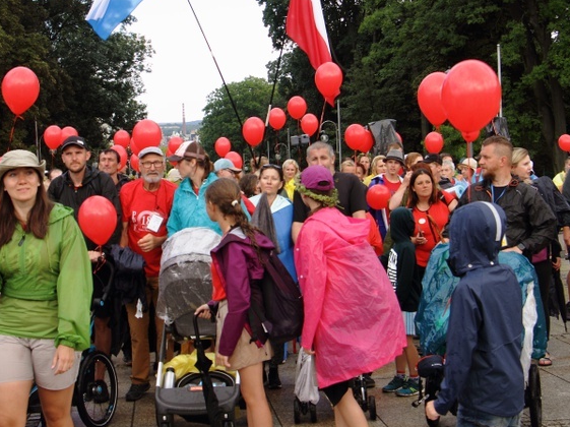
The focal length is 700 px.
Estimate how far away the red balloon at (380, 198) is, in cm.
769.5
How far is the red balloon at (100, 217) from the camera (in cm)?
520.7
